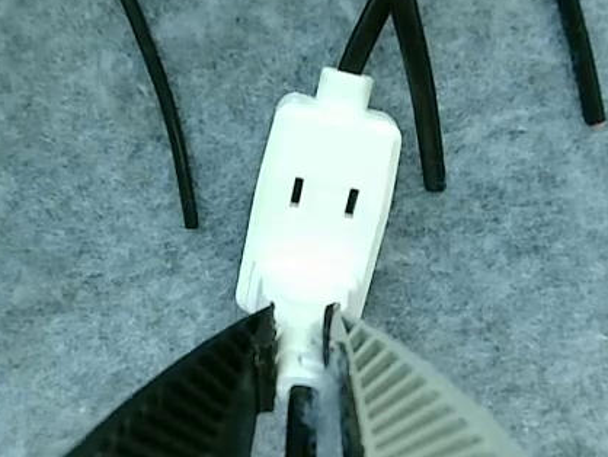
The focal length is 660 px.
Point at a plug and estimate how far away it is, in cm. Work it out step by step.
Location: (326, 181)
Opposite edges: (250, 219), (379, 251)
Span in pixels = √((379 − 250)² + (251 − 219)²) = 133 px
True span ≈ 2.9 cm
Distance = focal length × true span ÷ span in pixels = 660 × 2.9 ÷ 133 = 14.4 cm
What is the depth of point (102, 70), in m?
0.15
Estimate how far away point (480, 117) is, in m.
0.15
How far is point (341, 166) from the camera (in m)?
0.14
